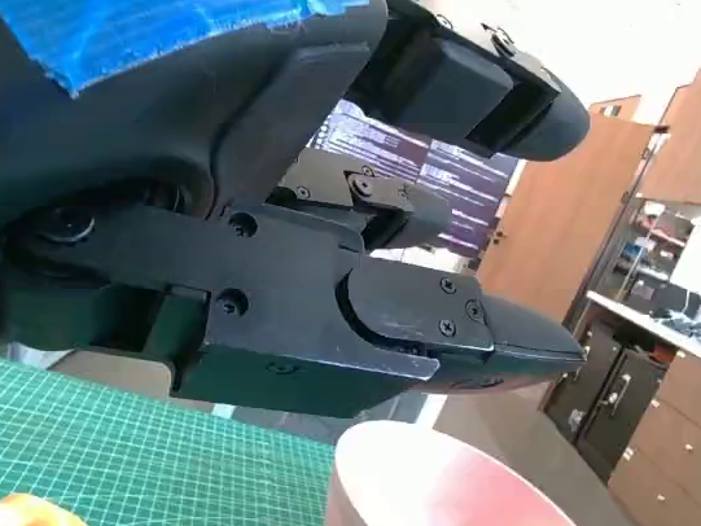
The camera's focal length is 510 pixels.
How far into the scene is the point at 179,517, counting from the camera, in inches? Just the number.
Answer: 14.1
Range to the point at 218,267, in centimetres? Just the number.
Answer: 6.9
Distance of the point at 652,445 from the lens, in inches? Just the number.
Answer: 88.5
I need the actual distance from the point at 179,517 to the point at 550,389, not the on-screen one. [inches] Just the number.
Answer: 126.3
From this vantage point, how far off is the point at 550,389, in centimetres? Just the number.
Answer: 318.9
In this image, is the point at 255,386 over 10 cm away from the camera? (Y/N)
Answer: N
